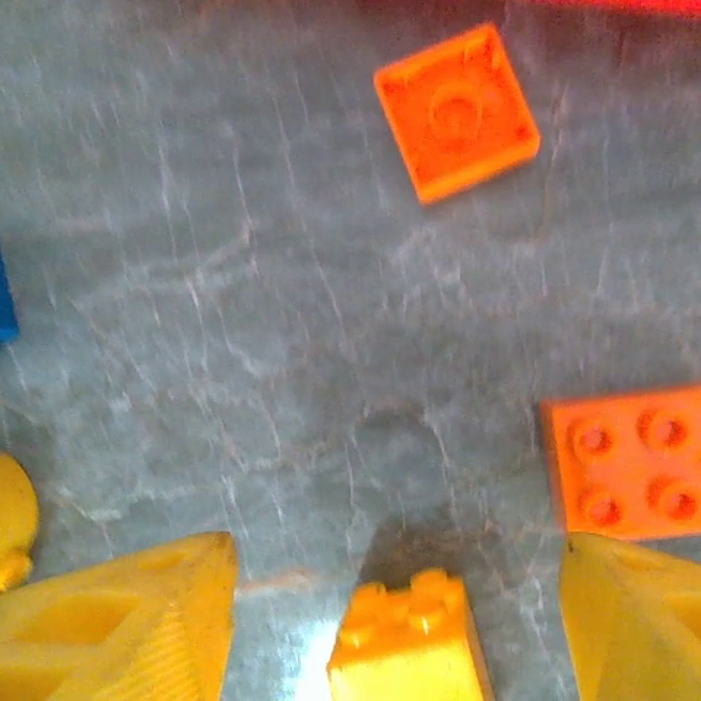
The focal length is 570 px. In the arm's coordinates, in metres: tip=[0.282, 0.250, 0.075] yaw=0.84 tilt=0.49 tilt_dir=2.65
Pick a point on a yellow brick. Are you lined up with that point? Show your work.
Yellow brick: at (406, 640)
Spot straight below the gripper: (426, 483)
Error right in the image ~ -0.002 m
Error up in the image ~ -0.029 m
Image right, in the arm's axes = (cos(yaw), sin(yaw)) = (cos(0.84), sin(0.84)) = (0.667, 0.745)
Image up, in the arm's axes = (-sin(yaw), cos(yaw)) = (-0.745, 0.667)
Move = error right * image right + error up * image up = -0.002 * (0.667, 0.745) + (-0.029) * (-0.745, 0.667) = (0.020, -0.021) m
Target = tip + move = (0.282, 0.250) + (0.020, -0.021) = (0.302, 0.229) m
Length of the move = sqrt(0.020**2 + (-0.021)**2) = 0.029 m
Lined up (within 0.02 m)? 0.029 >= 0.02, so no
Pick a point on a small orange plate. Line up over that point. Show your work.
Small orange plate: at (454, 111)
Spot straight below the gripper: (426, 483)
Error right in the image ~ 0.009 m
Error up in the image ~ 0.094 m
Image right, in the arm's axes = (cos(yaw), sin(yaw)) = (cos(0.84), sin(0.84)) = (0.667, 0.745)
Image up, in the arm's axes = (-sin(yaw), cos(yaw)) = (-0.745, 0.667)
Move = error right * image right + error up * image up = 0.009 * (0.667, 0.745) + 0.094 * (-0.745, 0.667) = (-0.064, 0.069) m
Target = tip + move = (0.282, 0.250) + (-0.064, 0.069) = (0.218, 0.319) m
Length of the move = sqrt((-0.064)**2 + 0.069**2) = 0.094 m
Lined up before the move (within 0.02 m)? 0.094 >= 0.02, so no
